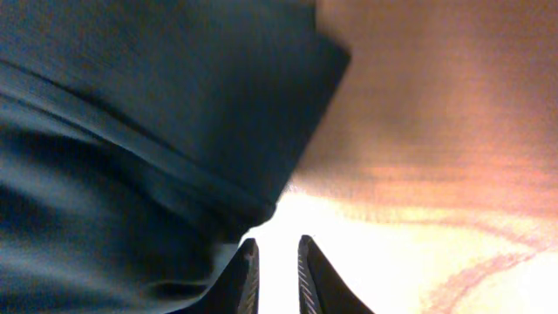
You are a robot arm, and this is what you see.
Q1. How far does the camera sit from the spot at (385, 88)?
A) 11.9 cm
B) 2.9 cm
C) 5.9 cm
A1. A

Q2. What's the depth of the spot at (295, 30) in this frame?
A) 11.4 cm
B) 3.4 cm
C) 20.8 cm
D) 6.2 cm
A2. A

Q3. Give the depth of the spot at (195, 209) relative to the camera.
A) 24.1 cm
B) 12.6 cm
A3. B

